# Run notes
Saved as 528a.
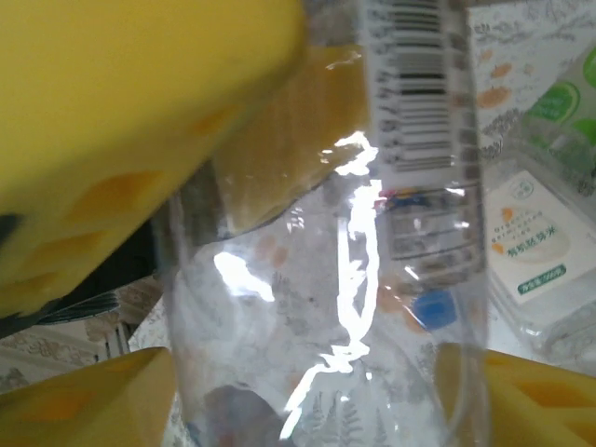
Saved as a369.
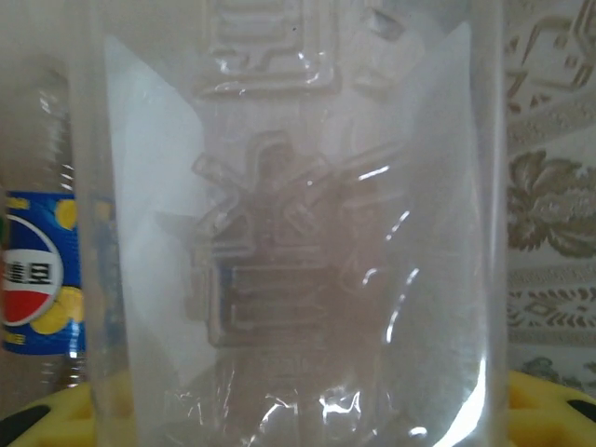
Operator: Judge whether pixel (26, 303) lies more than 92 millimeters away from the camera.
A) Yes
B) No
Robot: A)
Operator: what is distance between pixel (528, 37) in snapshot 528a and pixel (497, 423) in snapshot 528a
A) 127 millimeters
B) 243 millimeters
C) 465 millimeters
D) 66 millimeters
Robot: C)
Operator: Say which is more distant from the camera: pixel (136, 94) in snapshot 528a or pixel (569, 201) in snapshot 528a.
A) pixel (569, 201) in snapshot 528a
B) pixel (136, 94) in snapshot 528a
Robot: A)
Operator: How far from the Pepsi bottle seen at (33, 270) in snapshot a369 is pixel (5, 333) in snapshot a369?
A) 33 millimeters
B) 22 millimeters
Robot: A)
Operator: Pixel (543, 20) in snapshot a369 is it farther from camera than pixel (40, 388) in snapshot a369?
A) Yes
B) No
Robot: B)
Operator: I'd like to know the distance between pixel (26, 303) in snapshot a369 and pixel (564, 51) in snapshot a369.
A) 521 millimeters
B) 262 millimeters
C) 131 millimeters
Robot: B)
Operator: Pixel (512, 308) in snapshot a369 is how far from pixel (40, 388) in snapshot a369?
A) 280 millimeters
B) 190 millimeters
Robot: A)
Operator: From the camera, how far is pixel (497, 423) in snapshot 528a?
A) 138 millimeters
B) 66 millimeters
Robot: B)
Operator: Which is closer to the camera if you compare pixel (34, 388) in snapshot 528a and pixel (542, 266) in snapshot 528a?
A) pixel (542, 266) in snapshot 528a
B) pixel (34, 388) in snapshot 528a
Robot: B)
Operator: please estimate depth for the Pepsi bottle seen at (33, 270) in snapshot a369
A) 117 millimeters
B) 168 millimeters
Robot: B)
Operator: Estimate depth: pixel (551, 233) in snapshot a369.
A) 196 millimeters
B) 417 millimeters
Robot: A)
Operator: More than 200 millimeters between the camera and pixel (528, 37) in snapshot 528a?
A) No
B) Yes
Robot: B)
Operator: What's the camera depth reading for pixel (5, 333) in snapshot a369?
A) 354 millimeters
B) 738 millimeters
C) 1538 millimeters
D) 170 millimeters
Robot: D)
